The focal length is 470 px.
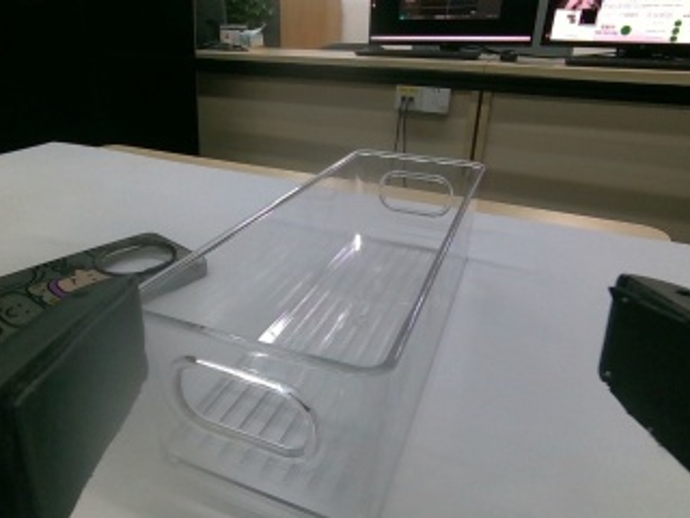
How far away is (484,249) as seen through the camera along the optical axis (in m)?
0.38

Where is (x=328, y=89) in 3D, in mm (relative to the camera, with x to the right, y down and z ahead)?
(-55, -563, 1554)

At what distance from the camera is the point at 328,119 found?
1.60 meters

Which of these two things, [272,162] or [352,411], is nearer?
[352,411]

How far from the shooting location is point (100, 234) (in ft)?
1.27

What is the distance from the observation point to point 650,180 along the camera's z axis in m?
1.35

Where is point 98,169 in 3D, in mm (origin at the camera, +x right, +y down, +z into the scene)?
(-300, -109, 555)

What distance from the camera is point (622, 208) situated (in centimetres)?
141.5

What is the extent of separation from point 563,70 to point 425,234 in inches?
44.15

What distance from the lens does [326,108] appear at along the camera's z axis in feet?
5.20

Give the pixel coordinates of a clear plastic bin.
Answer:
(337, 281)

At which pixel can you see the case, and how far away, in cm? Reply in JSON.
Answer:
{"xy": [89, 268], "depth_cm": 31.2}

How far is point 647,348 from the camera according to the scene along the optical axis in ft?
0.26

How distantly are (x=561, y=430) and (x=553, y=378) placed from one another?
1.41 inches

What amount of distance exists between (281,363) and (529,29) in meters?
1.76

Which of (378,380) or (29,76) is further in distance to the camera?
(29,76)

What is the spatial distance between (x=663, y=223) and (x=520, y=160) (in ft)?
1.45

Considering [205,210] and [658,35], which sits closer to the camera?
[205,210]

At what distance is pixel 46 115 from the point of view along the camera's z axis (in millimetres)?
1030
